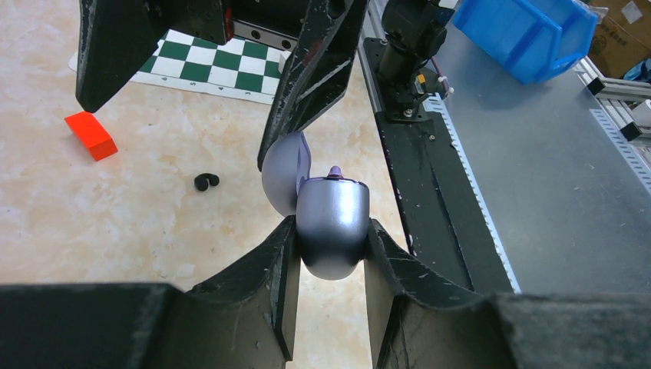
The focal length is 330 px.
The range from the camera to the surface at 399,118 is 50.3 cm.
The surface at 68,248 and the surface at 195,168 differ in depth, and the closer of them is the surface at 68,248.
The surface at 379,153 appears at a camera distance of 46.8 cm.
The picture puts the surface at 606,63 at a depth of 253.8 cm.
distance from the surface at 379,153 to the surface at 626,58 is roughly 302.6 cm
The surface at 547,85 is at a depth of 66.9 cm.
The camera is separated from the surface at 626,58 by 243.4 cm.
